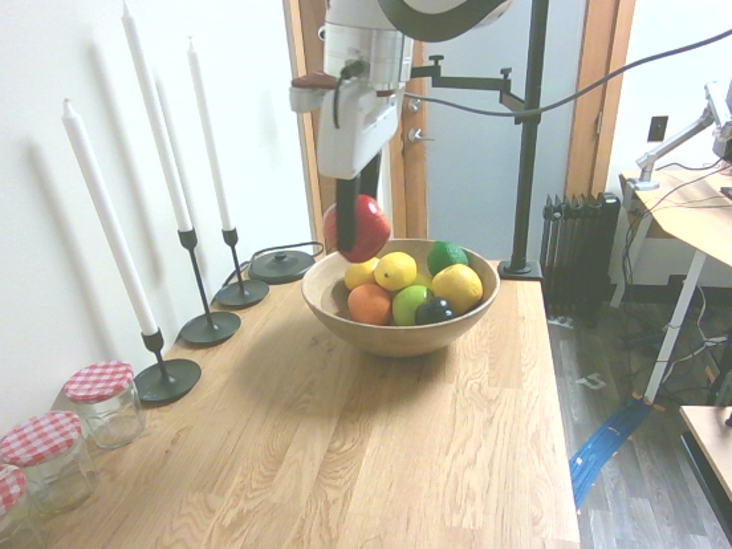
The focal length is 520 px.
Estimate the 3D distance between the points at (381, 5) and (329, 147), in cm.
12.6
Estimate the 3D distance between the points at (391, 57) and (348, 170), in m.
0.114
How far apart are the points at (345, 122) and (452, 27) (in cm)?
12.5
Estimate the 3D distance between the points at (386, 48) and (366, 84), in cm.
3.6
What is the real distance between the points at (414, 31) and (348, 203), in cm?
20.1
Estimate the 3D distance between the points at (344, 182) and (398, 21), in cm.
18.0
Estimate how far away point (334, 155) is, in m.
0.484
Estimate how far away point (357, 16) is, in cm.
47.2
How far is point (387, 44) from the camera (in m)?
0.484
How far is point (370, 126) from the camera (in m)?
0.521
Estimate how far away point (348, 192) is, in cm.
55.3
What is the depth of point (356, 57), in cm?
48.8
